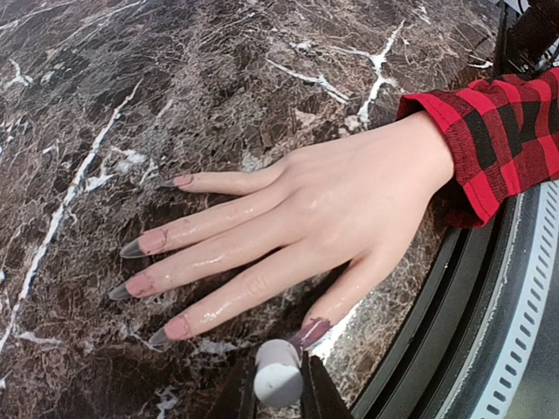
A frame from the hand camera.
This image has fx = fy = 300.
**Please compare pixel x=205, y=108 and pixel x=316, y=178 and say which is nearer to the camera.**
pixel x=316, y=178

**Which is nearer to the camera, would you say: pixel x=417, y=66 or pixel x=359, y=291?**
pixel x=359, y=291

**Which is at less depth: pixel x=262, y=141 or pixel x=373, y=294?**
pixel x=373, y=294

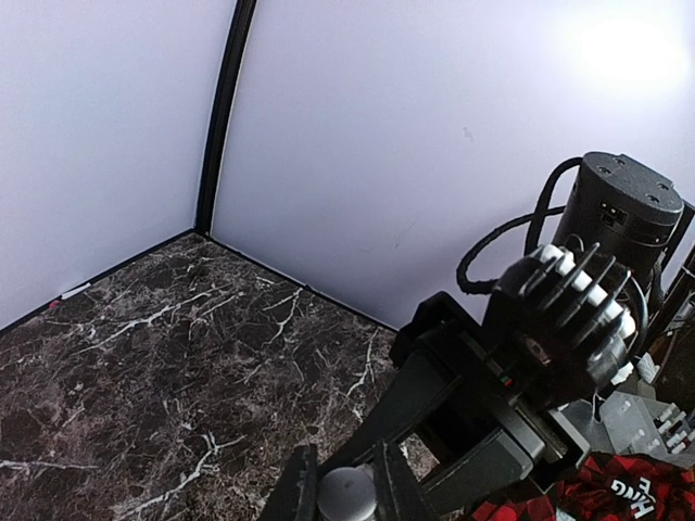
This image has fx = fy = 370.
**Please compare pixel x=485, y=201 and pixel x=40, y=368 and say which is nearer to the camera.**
pixel x=40, y=368

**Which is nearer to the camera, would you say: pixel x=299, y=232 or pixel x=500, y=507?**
pixel x=500, y=507

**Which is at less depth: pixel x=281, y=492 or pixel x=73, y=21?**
pixel x=281, y=492

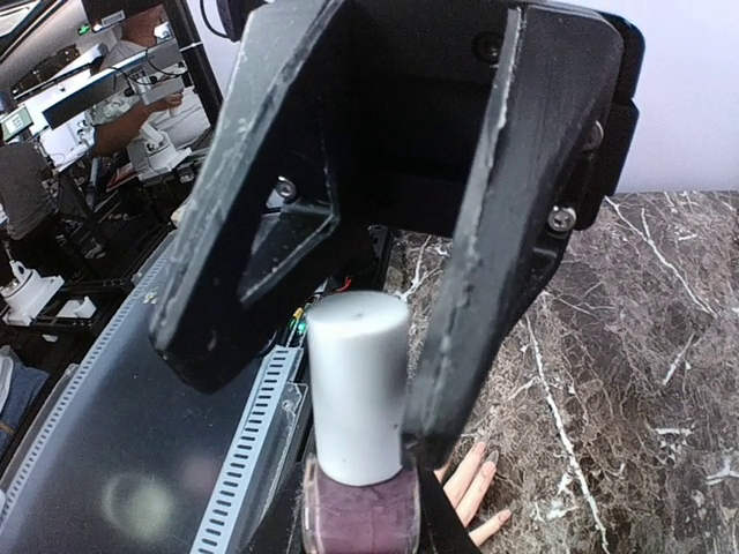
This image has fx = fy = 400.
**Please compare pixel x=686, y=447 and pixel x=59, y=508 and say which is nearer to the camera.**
pixel x=686, y=447

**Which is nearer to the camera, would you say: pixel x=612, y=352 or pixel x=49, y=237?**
pixel x=612, y=352

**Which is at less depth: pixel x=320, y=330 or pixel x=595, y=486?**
pixel x=320, y=330

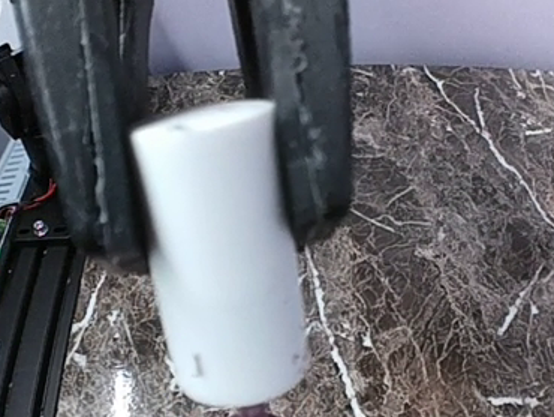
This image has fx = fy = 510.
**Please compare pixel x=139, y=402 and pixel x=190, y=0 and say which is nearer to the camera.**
pixel x=139, y=402

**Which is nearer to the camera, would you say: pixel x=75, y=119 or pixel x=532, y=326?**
pixel x=75, y=119

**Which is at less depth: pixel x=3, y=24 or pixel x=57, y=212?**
pixel x=3, y=24

